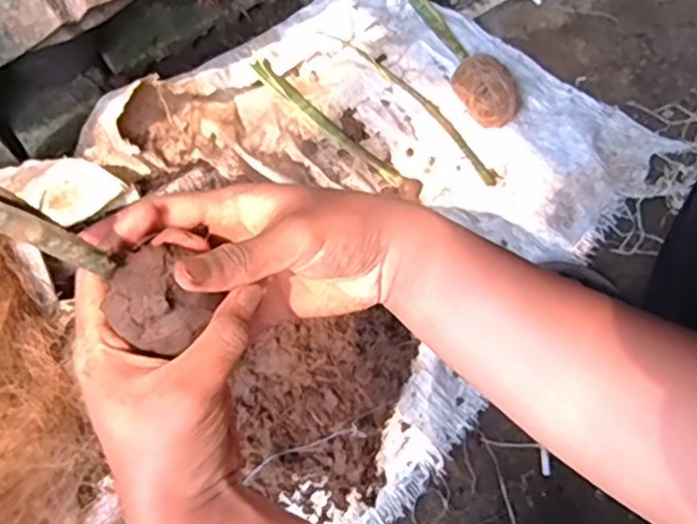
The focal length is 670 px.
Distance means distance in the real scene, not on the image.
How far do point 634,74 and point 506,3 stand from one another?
0.214 metres

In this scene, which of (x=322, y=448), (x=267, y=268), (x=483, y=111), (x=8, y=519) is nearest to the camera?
(x=267, y=268)

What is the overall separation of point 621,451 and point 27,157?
30.58 inches

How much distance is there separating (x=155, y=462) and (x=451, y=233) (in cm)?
19.1

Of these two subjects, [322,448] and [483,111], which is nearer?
[322,448]

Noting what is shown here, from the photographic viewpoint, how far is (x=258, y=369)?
74.3 centimetres

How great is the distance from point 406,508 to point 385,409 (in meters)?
0.099

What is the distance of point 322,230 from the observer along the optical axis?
0.342m

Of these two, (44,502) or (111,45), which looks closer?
(44,502)

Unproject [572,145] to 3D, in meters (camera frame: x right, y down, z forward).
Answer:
(0.289, -0.152, 0.852)

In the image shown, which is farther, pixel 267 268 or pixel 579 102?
pixel 579 102

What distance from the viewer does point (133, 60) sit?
2.950 feet

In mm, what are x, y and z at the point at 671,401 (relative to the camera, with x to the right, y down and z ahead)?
(158, 67, 331)

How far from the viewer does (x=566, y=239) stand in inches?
31.51

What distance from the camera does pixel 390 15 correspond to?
3.135 feet

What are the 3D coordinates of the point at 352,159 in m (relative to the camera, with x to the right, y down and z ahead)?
(0.005, -0.137, 0.871)

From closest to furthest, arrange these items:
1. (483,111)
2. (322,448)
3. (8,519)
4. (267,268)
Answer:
(267,268) < (8,519) < (322,448) < (483,111)

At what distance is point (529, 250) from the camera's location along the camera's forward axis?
0.800m

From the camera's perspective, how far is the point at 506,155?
2.826ft

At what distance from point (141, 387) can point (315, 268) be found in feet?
0.337

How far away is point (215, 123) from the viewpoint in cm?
88.9

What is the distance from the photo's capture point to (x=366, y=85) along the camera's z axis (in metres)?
0.909

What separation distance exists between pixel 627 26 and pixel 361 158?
434 mm
